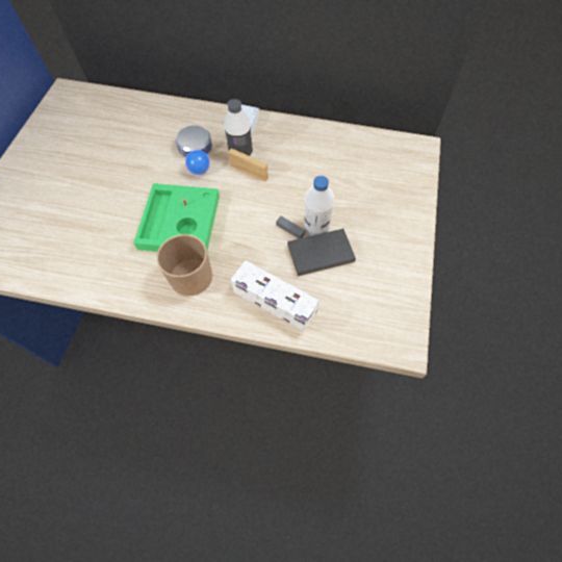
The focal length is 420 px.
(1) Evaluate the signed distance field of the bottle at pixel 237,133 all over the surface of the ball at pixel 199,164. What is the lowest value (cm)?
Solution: 5.3
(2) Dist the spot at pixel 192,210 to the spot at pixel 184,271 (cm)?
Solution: 14.0
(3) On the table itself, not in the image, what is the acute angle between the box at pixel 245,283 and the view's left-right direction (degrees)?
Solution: 32
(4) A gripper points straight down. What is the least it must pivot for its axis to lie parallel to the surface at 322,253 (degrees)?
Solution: 90
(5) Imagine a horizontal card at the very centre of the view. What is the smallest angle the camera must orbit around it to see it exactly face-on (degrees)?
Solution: 28
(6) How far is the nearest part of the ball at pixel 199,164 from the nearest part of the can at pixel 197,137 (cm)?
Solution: 0.8
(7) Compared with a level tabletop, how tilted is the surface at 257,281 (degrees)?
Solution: 0
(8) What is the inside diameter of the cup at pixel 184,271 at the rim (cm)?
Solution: 8.8
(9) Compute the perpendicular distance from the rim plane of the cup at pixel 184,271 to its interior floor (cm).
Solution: 8.5
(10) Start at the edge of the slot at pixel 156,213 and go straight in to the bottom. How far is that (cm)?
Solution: 1.8
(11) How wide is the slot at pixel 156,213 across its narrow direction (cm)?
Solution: 4.0
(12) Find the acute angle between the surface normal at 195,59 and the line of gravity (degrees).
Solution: 90
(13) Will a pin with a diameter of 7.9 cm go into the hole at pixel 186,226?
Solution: no
